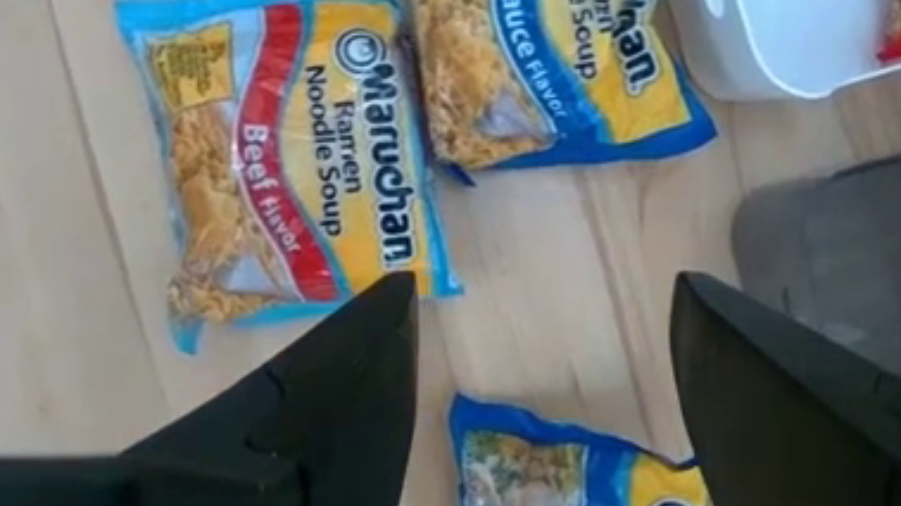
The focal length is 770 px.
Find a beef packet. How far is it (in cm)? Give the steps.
Location: (276, 150)
Edges: (169, 172), (418, 118)
Size in pixels = √((418 − 169)² + (172 − 118)²) = 255 px
Real size ≈ 10.1 cm
Distance from the camera = focal length × real size ÷ size in pixels = 770 × 10.1 ÷ 255 = 30.5 cm
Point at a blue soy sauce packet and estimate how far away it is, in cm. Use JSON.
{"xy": [536, 5], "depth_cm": 30.0}
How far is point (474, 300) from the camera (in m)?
0.343
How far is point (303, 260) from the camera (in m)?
0.304
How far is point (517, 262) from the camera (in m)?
0.346
